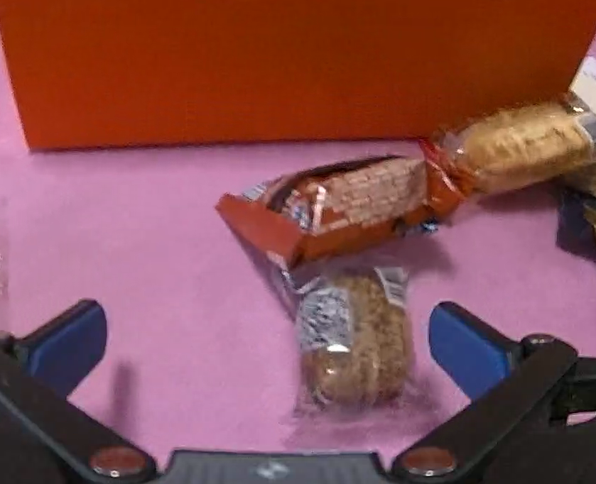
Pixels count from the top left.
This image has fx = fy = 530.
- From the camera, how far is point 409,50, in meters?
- 0.216 meters
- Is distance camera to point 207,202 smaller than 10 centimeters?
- No
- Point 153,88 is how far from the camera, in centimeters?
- 21.0 centimeters
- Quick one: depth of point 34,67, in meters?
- 0.189 meters
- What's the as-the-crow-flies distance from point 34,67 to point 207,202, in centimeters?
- 9.4 centimeters
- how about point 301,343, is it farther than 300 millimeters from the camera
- No
